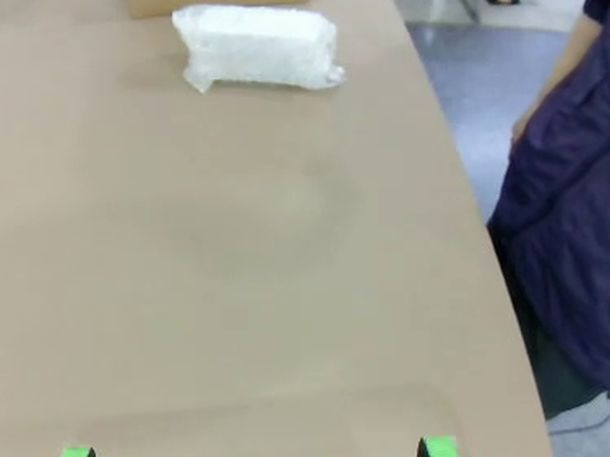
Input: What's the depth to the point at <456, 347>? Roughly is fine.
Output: 20 in
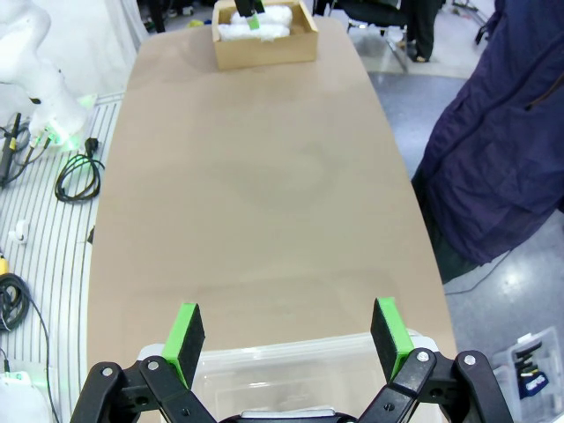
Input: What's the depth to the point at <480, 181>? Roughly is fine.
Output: 20 in
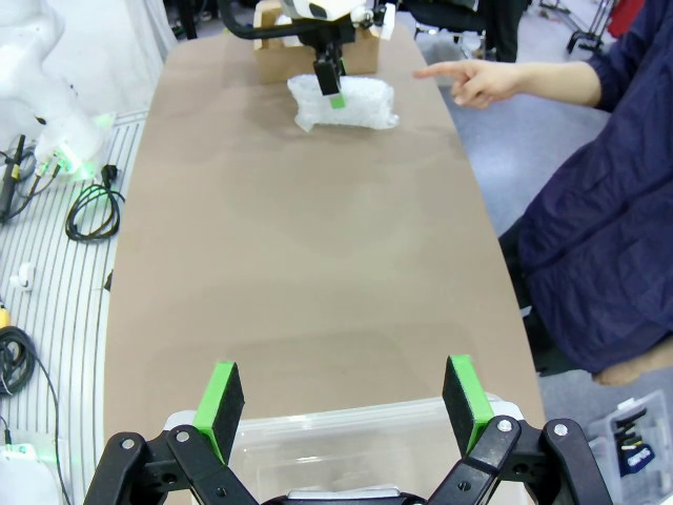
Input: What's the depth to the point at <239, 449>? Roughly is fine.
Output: 16 in
